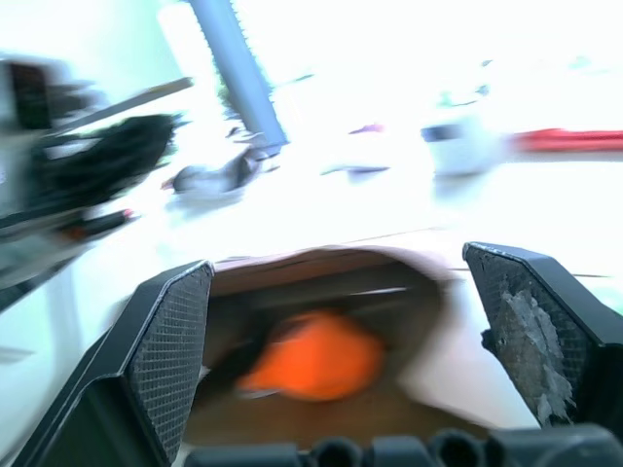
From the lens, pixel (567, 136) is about 38cm away.
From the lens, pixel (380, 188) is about 48cm away.
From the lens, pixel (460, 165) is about 43cm away.
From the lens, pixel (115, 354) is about 6cm away.
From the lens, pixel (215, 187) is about 69cm away.
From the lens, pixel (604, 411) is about 6cm away.
